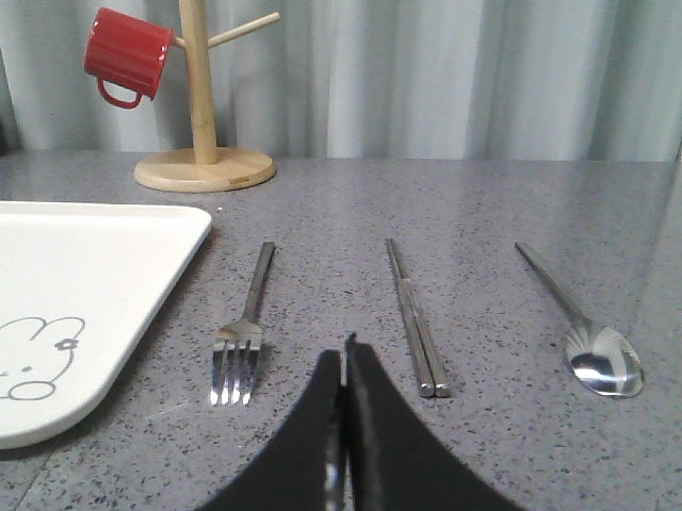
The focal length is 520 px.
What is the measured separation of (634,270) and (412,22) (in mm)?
379

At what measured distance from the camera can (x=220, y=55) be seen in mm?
625

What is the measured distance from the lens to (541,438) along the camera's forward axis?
229mm

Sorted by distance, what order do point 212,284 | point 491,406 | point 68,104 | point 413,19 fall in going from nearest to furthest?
point 491,406 → point 212,284 → point 413,19 → point 68,104

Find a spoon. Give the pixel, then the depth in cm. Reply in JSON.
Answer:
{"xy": [585, 329], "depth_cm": 30.8}

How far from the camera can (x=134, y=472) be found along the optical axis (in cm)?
20.8

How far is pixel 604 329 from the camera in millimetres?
305

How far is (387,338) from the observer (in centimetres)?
29.7

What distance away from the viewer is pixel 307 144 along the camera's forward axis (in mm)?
674

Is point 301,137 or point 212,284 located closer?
point 212,284

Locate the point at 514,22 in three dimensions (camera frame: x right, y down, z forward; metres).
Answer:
(0.205, -0.255, 0.613)

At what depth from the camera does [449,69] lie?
627 millimetres

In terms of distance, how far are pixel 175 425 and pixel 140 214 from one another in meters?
0.260

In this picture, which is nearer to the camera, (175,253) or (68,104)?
(175,253)

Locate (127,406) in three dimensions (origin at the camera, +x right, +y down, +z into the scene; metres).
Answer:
(-0.096, 0.075, 0.242)

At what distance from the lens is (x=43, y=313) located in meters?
0.310

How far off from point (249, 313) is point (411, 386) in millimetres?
109

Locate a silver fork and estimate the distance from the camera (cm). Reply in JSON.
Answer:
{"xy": [243, 329], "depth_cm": 28.0}

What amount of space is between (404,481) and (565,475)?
0.580 ft
